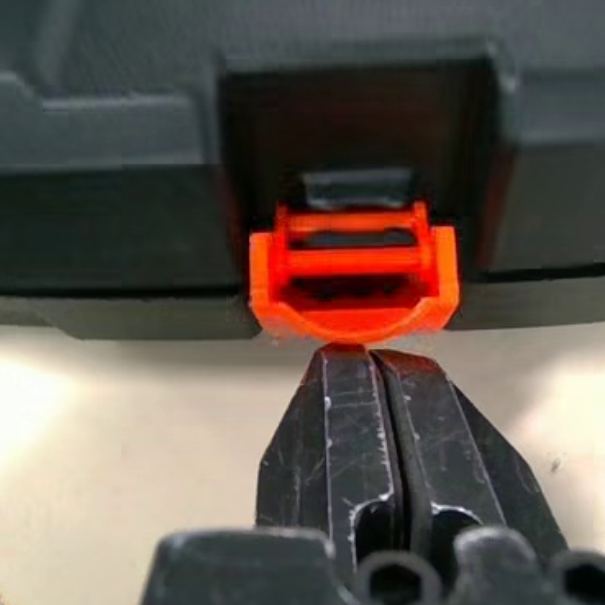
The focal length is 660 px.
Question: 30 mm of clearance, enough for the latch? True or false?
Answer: True

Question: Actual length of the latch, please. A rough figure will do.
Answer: Approximately 27 mm.

